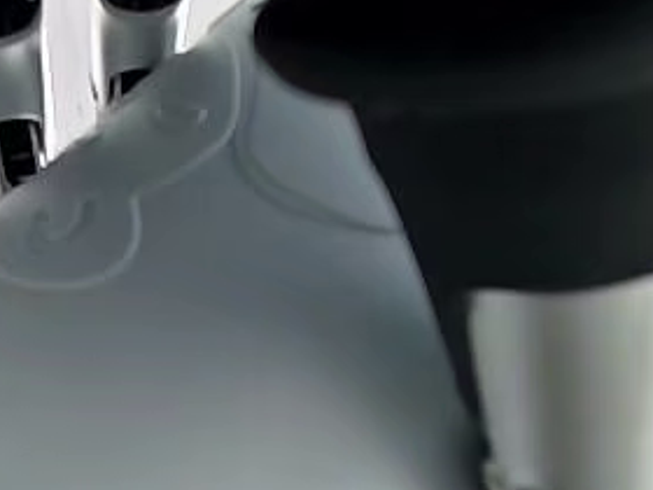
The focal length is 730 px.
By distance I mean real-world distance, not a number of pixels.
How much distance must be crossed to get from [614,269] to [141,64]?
121 mm

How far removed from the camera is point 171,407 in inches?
3.66

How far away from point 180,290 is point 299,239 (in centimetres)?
1.8

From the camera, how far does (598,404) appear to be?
0.260 ft

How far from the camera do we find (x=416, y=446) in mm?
99

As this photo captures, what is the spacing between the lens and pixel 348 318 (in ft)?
0.337

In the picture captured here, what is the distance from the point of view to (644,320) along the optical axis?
0.236 ft

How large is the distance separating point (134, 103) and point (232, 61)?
16 millimetres

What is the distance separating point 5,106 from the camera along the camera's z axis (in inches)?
6.06

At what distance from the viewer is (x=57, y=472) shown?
8.7 centimetres

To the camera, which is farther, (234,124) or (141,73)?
(141,73)

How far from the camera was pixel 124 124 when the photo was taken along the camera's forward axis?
0.351 feet

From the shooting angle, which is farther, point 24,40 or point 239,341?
point 24,40

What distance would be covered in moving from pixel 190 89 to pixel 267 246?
2.7cm

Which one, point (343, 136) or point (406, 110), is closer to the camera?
point (406, 110)

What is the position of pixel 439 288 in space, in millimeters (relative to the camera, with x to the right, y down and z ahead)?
(11, 5, 76)

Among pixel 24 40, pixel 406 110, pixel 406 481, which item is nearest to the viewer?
pixel 406 110

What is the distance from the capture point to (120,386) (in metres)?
0.093

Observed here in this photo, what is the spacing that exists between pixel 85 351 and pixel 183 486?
0.90 inches

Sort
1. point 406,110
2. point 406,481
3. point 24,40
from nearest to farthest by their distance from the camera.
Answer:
point 406,110
point 406,481
point 24,40

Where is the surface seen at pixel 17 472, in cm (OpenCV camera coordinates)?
(-4.0, 2.9, 8.7)

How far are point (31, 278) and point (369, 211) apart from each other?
4.9 centimetres

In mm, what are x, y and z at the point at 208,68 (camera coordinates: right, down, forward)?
(-18, -26, 111)
